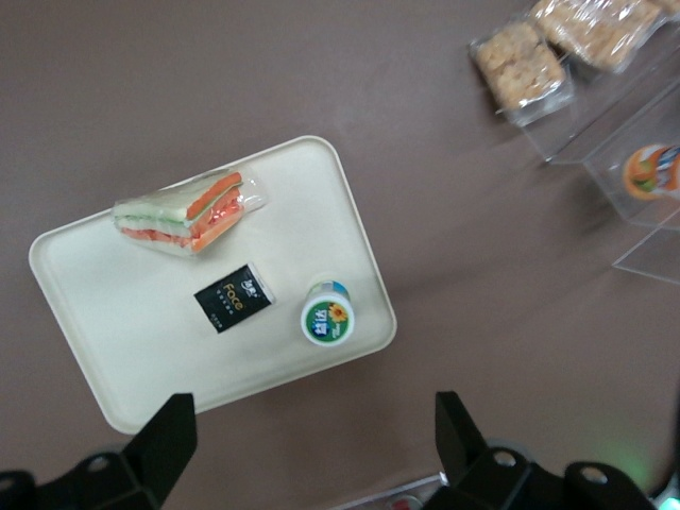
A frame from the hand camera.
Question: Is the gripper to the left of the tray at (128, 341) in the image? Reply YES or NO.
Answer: NO

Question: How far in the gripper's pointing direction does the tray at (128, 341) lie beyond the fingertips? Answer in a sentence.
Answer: Looking down the gripper's axis, the fingertips are behind the tray at (128, 341) by 33.5 centimetres.

